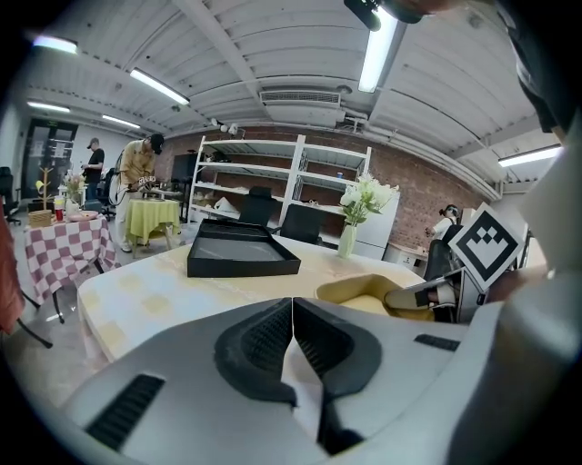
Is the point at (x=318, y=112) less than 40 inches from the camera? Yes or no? no
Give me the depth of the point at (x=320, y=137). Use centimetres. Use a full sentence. The range from the camera to the point at (x=320, y=137) is 225.5 centimetres.
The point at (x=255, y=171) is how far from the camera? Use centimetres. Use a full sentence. The z-distance from the camera to the point at (x=255, y=171) is 220.4 centimetres.
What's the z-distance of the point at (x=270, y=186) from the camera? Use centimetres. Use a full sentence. In this image, the depth of the point at (x=270, y=186) is roughly 256.3 centimetres.
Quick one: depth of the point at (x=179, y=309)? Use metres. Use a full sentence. Along the camera's viewing axis, the point at (x=179, y=309) is 0.129 metres out.
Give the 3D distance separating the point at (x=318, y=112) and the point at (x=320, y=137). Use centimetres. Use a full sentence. The actual distance between the point at (x=318, y=112) and the point at (x=320, y=137) is close to 53.4 centimetres.
